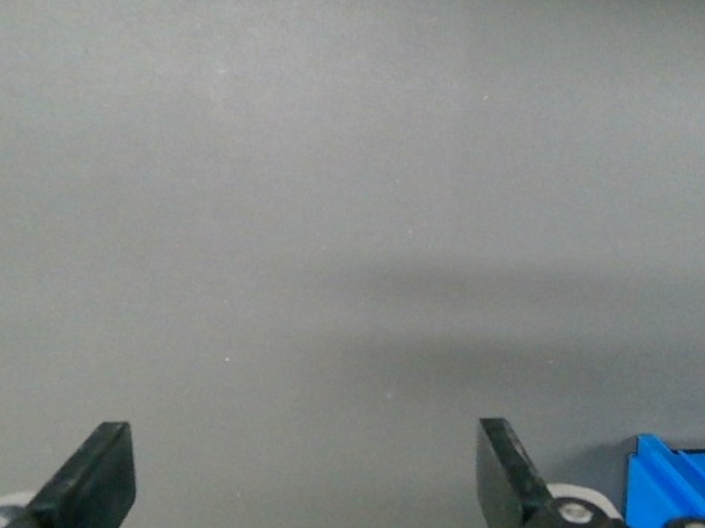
camera-to-point [99, 116] distance (centimetres)	51
sensor-to-point [215, 504] distance (centimetres)	60
sensor-to-point [358, 368] distance (centimetres)	57
depth to point [544, 253] (centimetres)	55
est. distance point [87, 47] to point [544, 253] (centimetres)	45
